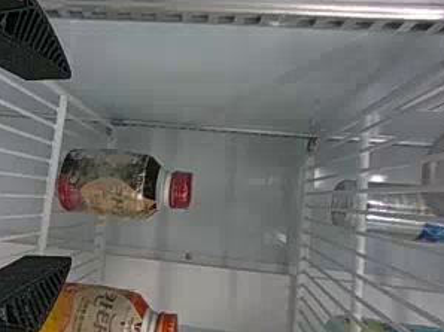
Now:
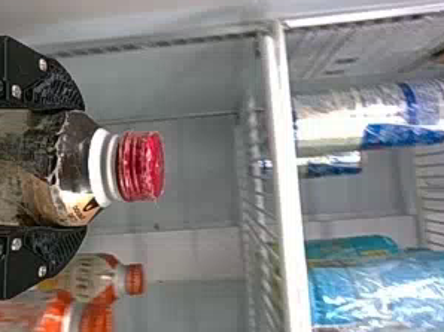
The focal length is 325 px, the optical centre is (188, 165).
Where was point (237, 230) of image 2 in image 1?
[289, 280]
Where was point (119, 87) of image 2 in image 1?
[195, 81]
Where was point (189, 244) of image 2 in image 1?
[227, 289]
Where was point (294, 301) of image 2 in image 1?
out of view
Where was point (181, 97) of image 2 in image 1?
[259, 108]
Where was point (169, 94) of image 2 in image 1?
[248, 102]
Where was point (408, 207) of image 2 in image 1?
out of view
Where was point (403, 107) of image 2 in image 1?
out of view
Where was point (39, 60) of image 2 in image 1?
moved
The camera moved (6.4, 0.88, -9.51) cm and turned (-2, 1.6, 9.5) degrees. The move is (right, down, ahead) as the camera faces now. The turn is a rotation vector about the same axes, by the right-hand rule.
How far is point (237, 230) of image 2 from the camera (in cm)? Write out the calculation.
Match in image 1: (289, 280)
Lens distortion: small
Without the rotation = (289, 280) rotated by (2, -1.6, -9.5) degrees = (294, 249)
Shift in x = 294 - 237 = 57 px
Pixels from centre = 294 - 188 = 106 px
Depth = (focal length · move right - pixels from centre · move ahead) / shift = (325 · 6.4 - 106 · (-9.51)) / 57 = (2080 - (-1008.06)) / 57 = 3088.06 / 57 = 54.2 cm
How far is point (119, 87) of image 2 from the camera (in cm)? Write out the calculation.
Match in image 1: (195, 81)
Lens distortion: small
Without the rotation = (195, 81) rotated by (2, -1.6, -9.5) degrees = (171, 70)
Shift in x = 171 - 119 = 52 px
Pixels from centre = 171 - 188 = -17 px
Depth = (focal length · move right - pixels from centre · move ahead) / shift = (325 · 6.4 - (-17) · (-9.51)) / 52 = (2080 - 161.67) / 52 = 1918.33 / 52 = 36.9 cm
